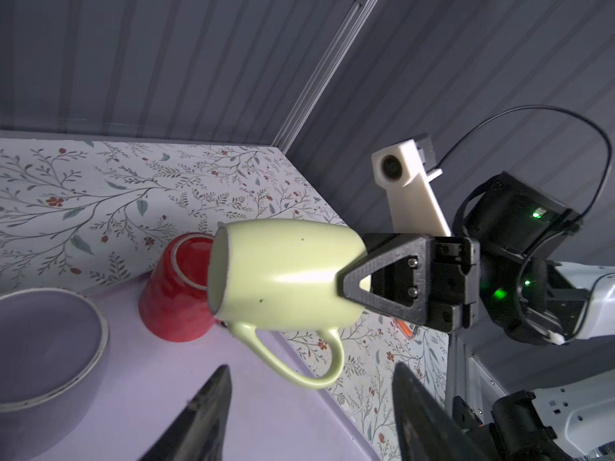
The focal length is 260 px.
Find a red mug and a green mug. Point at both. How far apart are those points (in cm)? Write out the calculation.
Red mug: pixel (176, 315), depth ≈ 26.1 cm
Green mug: pixel (276, 264), depth ≈ 16.0 cm
Offset across the image ≈ 13.0 cm
Depth offset = 26.1 - 16.0 = 10.1 cm
Straight-line distance = sqrt(offset across the image^2 + depth offset^2) = sqrt(13.0^2 + 10.1^2) = 16.5 cm
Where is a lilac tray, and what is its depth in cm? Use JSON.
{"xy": [289, 421], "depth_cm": 30.5}
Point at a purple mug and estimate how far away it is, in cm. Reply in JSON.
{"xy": [25, 349], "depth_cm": 15.8}
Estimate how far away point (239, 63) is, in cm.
53.2
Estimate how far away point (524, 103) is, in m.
0.540
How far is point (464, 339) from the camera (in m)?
0.704
